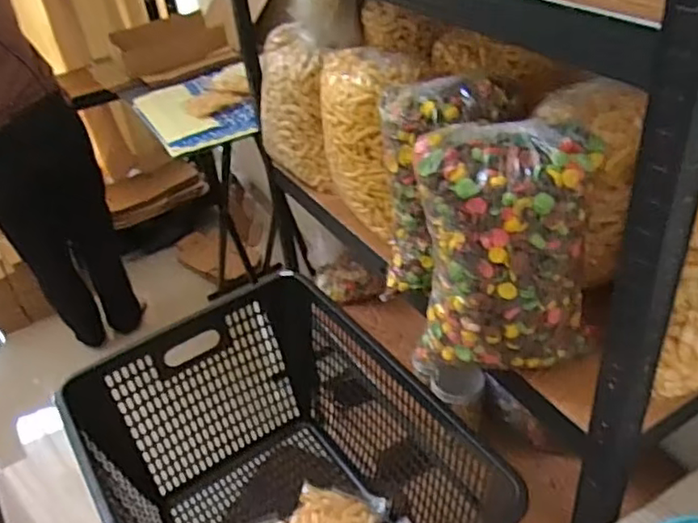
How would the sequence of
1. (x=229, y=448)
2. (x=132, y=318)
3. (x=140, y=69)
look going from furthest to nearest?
(x=132, y=318) → (x=140, y=69) → (x=229, y=448)

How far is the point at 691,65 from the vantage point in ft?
1.42

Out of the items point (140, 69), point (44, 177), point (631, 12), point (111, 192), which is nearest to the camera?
point (631, 12)

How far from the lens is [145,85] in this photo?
1664mm

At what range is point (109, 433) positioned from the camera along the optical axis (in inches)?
39.65

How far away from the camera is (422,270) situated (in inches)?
36.09

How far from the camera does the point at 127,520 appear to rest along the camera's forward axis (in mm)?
886

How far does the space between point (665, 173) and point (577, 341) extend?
347mm

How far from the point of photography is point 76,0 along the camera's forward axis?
2.25 m

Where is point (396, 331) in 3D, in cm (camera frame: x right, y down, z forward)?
(10.2, 15.1, 138.9)

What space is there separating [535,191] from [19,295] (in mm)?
2090

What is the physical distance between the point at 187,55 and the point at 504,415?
48.94 inches

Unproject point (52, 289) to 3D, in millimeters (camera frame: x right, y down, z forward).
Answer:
(-938, 88, 2034)

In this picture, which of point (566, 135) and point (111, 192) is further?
point (111, 192)

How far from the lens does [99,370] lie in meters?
0.97

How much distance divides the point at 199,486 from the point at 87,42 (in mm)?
1826

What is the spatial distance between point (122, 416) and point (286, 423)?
31.9 cm

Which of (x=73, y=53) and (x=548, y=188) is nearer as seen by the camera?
(x=548, y=188)

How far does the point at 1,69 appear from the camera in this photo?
1.55 metres

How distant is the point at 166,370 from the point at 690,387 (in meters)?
0.76

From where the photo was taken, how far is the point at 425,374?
1163 mm

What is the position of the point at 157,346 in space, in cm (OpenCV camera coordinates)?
(-30.8, 13.7, 103.1)
